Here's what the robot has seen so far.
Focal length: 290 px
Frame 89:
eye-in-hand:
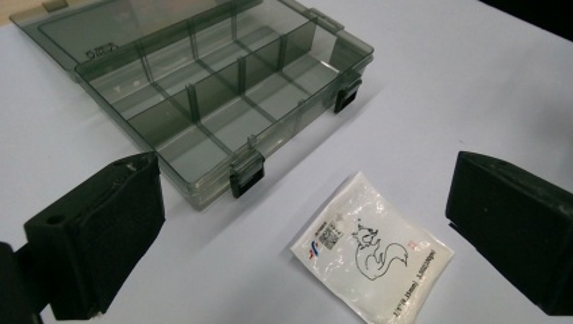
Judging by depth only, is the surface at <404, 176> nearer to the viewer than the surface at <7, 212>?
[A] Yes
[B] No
B
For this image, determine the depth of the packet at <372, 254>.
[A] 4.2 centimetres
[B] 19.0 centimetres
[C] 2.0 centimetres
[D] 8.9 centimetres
B
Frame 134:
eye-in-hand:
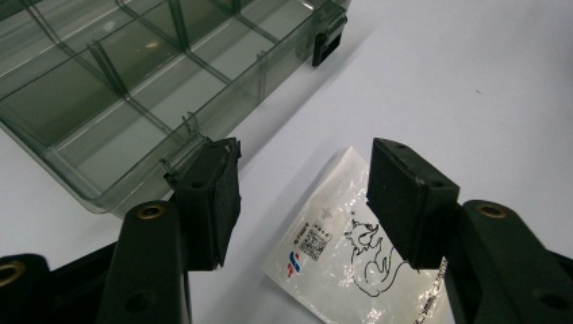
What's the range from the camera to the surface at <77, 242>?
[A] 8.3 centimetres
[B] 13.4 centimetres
B
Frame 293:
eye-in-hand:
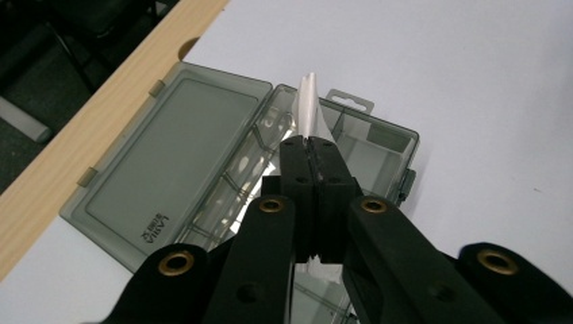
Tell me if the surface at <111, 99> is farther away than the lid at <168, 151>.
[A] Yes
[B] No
A
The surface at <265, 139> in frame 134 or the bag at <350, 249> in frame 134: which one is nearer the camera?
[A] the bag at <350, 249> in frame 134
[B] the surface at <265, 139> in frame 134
A
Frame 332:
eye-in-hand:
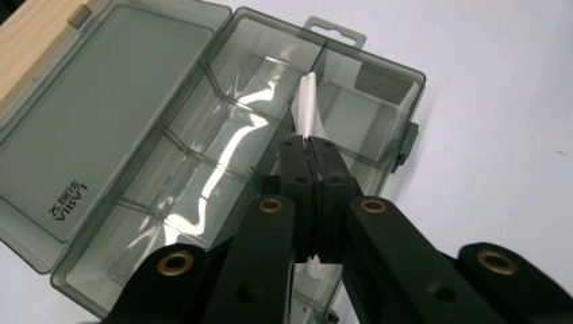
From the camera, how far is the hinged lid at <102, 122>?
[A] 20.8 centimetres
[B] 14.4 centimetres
A
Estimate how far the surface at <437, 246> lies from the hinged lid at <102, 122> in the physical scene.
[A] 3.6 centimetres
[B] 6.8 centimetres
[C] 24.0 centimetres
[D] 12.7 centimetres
C
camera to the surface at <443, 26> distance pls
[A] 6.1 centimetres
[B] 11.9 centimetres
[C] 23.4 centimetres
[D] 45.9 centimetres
C
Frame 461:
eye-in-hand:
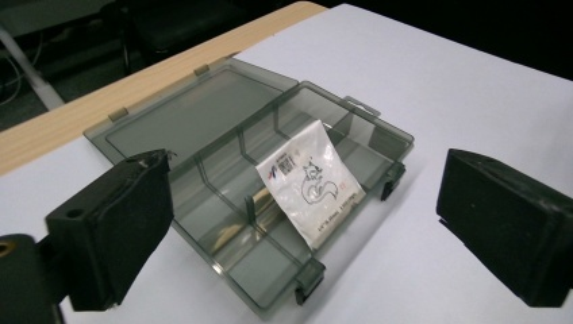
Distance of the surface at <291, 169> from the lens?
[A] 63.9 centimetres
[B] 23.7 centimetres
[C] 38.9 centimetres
B
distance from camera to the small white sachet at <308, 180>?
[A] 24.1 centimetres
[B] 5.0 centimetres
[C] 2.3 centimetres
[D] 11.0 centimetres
A
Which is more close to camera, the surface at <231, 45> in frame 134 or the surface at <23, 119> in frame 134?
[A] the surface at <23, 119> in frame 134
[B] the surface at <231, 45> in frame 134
A
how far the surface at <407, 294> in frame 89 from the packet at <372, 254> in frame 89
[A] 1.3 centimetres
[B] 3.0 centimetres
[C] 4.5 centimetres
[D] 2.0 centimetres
B
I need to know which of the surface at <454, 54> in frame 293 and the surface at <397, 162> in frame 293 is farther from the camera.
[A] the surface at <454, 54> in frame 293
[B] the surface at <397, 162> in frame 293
A
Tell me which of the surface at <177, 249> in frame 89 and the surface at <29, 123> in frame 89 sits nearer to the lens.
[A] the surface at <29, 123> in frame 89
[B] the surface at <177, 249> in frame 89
B
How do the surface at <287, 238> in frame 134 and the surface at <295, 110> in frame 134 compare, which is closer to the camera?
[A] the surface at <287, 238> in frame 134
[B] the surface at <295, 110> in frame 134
A
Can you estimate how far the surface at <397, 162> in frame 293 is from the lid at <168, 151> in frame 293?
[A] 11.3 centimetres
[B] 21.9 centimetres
B
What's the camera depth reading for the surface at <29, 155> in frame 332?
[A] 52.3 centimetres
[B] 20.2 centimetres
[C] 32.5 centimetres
B
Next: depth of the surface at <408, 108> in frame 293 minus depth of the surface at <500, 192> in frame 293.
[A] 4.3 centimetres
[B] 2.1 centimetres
A
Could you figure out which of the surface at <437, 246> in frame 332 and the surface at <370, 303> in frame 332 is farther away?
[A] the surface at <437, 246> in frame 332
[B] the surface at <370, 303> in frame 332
A
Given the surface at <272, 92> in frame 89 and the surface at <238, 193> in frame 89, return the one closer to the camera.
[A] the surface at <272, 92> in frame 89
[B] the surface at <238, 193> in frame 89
B
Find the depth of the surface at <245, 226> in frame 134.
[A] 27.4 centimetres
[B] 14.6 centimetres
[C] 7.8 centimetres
B
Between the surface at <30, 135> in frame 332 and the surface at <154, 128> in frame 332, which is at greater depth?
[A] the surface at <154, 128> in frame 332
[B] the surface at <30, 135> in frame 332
B
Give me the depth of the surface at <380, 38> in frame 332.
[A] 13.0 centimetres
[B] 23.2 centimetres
B
